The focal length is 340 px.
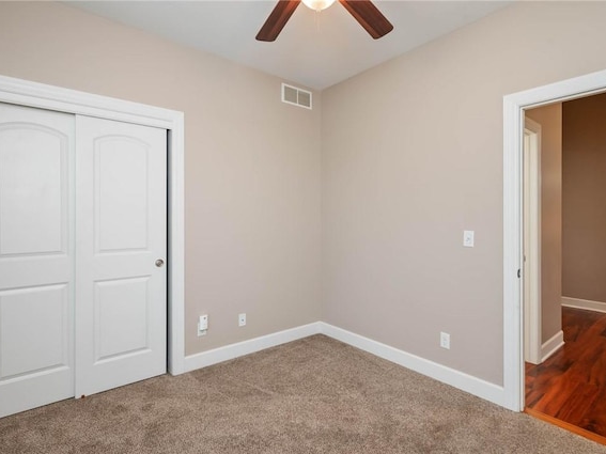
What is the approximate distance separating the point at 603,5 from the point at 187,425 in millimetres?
3477

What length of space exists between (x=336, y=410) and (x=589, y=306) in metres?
4.49

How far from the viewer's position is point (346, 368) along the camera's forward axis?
297cm

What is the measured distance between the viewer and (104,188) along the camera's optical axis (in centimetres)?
260

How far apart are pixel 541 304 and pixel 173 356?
3276 millimetres

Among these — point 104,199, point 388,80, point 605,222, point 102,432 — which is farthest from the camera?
point 605,222

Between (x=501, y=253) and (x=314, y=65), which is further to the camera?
(x=314, y=65)

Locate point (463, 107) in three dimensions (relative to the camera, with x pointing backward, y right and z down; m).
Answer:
(-2.57, 1.22, -0.91)

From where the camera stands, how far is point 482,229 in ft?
8.07

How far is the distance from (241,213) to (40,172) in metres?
1.50

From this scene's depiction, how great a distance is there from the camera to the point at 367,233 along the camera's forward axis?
3.36 metres

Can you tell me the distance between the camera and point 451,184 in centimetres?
265

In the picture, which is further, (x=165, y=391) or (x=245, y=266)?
(x=245, y=266)

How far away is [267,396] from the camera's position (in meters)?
2.50

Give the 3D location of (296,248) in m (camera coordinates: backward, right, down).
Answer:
(-3.70, -0.06, 0.23)

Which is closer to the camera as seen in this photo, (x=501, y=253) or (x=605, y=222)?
(x=501, y=253)

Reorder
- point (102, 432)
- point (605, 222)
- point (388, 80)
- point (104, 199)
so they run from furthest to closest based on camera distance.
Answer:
point (605, 222) > point (388, 80) > point (104, 199) > point (102, 432)

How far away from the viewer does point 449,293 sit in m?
2.67

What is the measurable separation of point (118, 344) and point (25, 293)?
71cm

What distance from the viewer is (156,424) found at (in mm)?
2188

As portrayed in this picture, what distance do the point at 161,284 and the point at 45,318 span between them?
0.78m

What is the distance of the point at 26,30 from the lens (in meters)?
2.27

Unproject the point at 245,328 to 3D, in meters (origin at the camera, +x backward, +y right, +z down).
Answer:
(-3.31, -0.55, 0.97)
